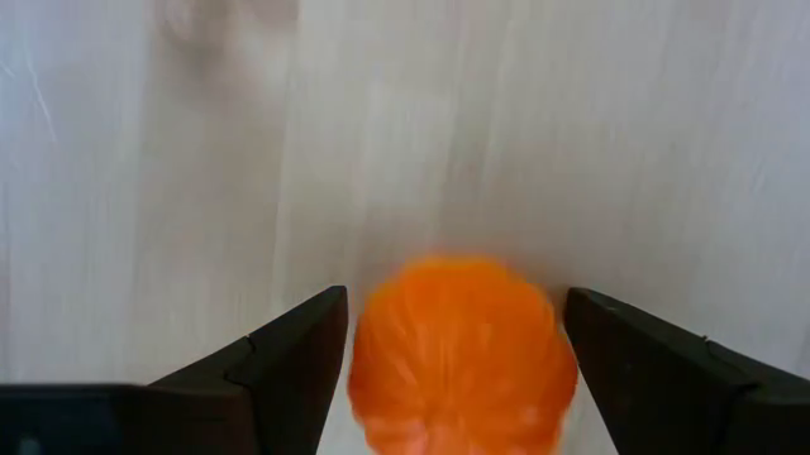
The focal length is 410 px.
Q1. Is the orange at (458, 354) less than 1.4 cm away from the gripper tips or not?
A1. no

